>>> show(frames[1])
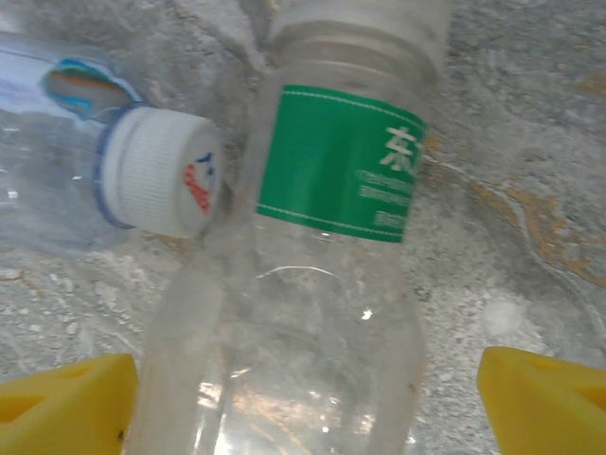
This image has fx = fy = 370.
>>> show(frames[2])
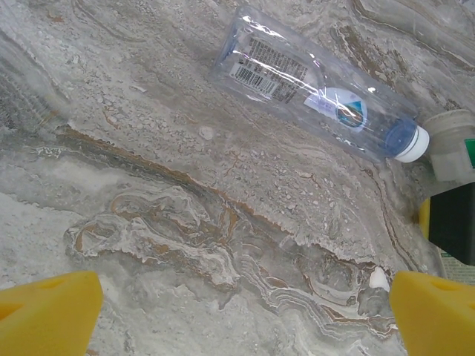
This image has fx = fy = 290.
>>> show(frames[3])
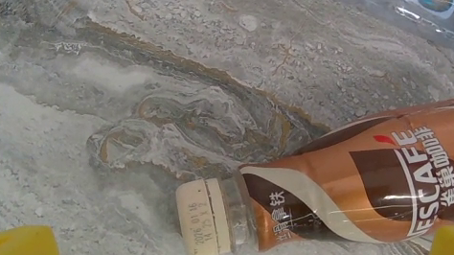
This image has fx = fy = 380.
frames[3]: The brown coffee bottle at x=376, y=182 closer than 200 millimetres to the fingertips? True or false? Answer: true
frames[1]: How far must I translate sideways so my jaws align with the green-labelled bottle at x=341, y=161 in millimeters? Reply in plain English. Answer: Probably 6 millimetres to the right.
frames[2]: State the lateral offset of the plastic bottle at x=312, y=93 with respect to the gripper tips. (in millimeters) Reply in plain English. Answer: Best guess: 44 millimetres to the right.
